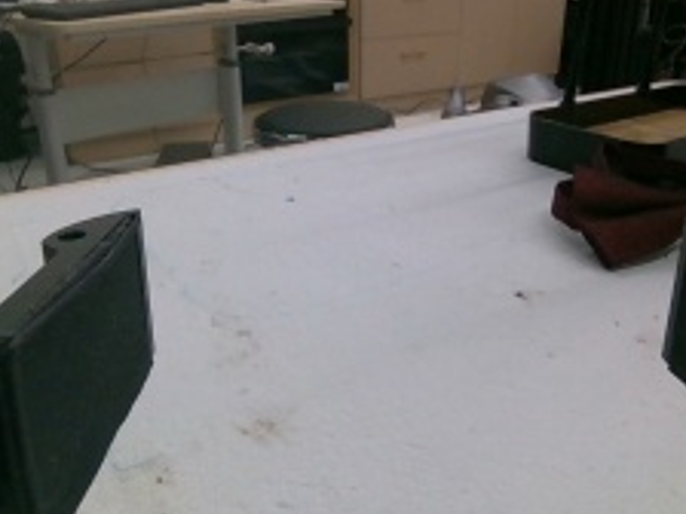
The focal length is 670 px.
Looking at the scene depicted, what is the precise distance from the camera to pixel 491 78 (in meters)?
2.968

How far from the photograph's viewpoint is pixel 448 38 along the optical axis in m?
2.774

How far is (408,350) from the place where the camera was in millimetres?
251

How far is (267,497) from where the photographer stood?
7.27 inches

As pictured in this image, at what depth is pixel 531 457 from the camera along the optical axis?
19.9cm

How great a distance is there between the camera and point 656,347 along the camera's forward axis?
252 mm

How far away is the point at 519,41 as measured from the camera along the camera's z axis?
2978mm

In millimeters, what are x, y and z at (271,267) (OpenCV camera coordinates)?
(-34, 5, 315)

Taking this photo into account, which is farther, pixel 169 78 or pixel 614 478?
pixel 169 78

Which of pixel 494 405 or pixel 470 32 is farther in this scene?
pixel 470 32

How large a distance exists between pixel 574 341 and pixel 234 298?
0.139 metres

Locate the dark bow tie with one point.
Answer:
[681,206]

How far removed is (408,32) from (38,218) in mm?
2503

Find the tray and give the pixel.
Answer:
(675, 126)

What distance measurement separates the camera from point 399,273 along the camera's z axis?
31.0 centimetres

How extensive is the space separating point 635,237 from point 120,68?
6.190 feet

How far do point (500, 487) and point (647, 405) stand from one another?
68 mm

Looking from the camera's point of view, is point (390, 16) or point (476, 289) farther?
point (390, 16)

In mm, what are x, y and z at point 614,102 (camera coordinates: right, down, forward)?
(216, -123, 521)
